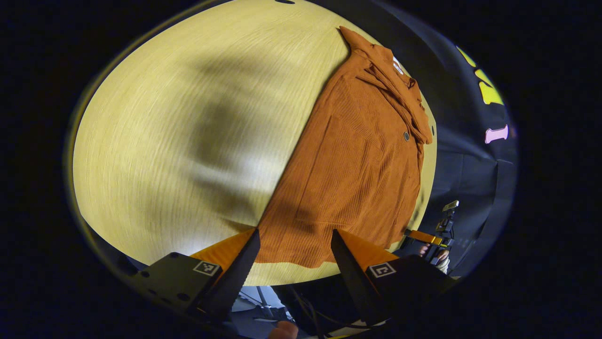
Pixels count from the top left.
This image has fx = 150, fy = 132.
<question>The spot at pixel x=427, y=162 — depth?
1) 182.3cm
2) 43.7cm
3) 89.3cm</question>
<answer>2)</answer>
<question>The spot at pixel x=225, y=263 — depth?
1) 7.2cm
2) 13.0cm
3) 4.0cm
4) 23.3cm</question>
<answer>1)</answer>
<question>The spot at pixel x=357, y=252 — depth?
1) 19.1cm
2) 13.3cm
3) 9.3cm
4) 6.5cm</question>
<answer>3)</answer>
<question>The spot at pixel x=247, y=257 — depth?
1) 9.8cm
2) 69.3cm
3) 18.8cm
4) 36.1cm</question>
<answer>1)</answer>
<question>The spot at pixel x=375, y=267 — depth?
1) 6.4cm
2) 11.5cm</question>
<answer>1)</answer>
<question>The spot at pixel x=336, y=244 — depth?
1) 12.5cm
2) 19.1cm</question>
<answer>1)</answer>
